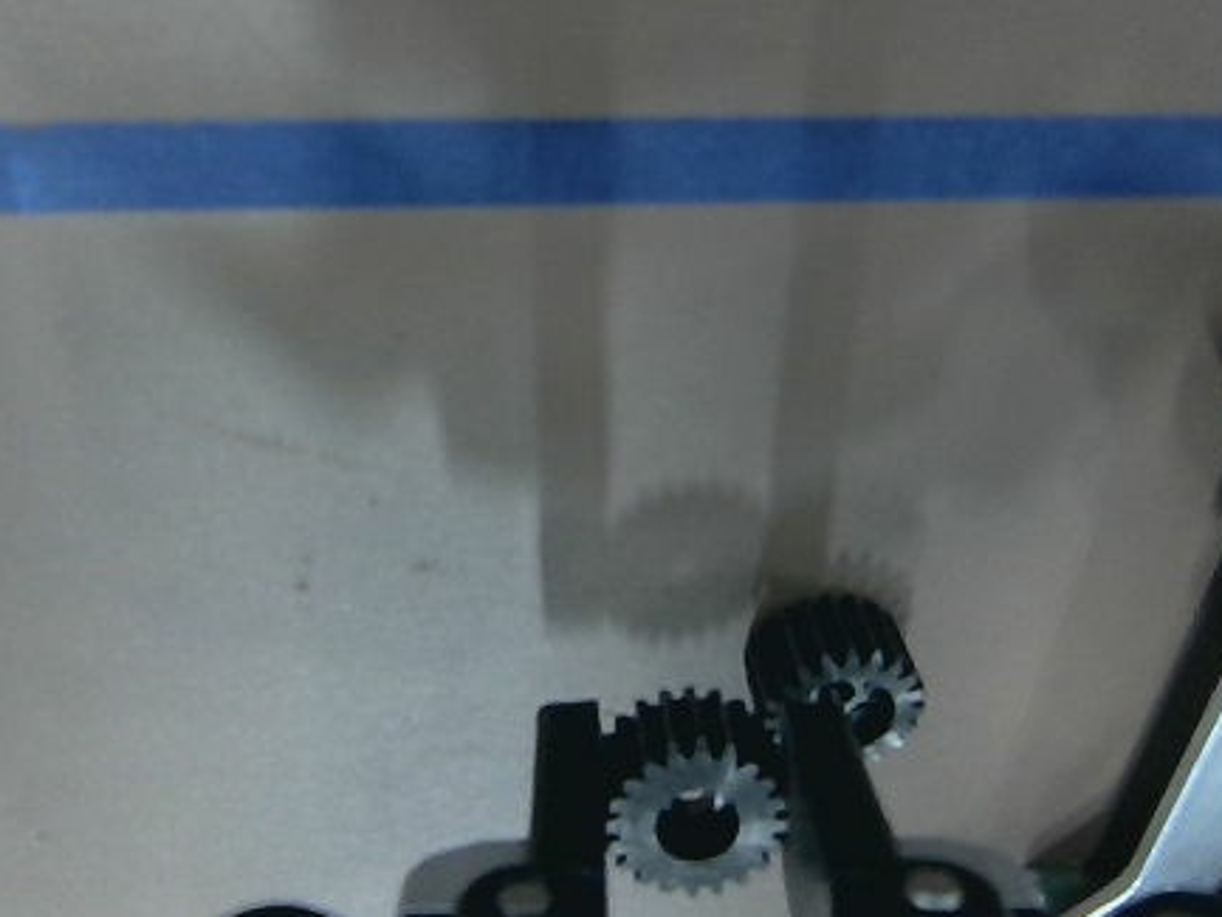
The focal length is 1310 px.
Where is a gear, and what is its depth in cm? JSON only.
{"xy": [836, 647], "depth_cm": 16.6}
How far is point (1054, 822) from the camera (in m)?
0.199
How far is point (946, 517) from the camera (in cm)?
16.7
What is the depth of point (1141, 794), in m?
0.199
